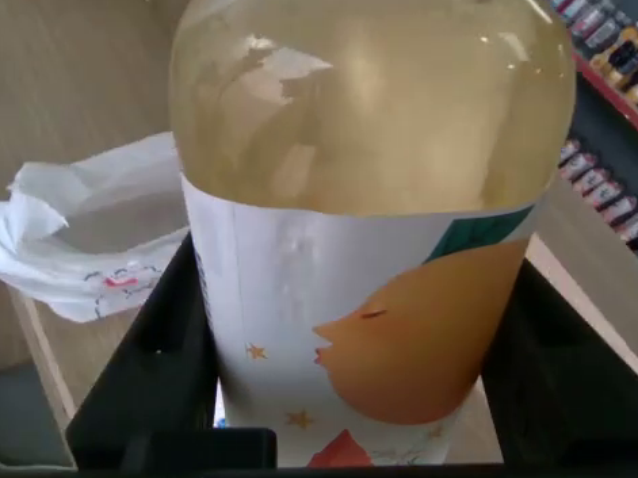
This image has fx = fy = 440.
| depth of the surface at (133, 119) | 53.2 centimetres |
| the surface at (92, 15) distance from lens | 59.3 centimetres |
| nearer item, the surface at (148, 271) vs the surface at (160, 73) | the surface at (148, 271) |
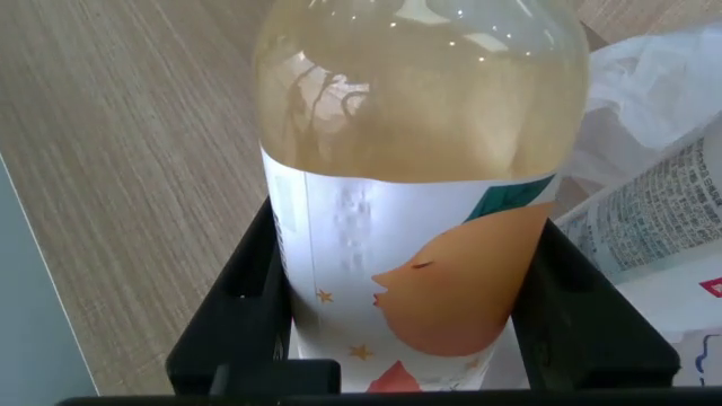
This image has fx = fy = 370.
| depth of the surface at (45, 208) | 21.7 centimetres |
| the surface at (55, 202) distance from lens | 21.7 centimetres |
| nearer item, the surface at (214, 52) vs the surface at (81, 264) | the surface at (81, 264) |
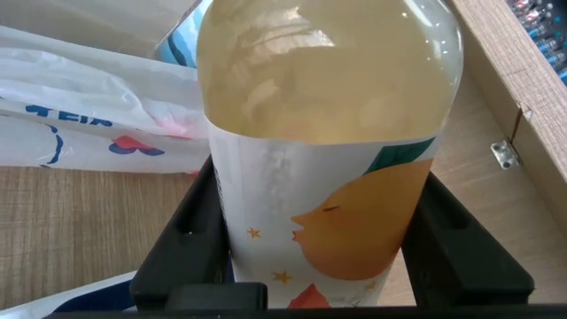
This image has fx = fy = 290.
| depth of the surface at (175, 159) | 20.0 centimetres |
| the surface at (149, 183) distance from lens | 20.7 centimetres |
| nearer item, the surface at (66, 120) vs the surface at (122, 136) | the surface at (66, 120) |
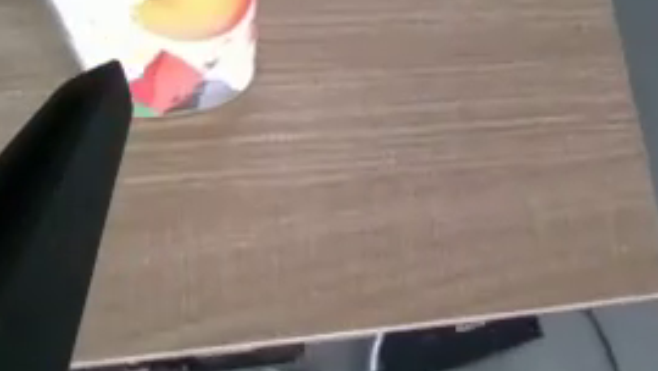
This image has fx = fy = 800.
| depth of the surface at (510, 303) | 33.3 centimetres |
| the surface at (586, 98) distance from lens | 35.5 centimetres |
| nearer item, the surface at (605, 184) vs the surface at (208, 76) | the surface at (208, 76) |
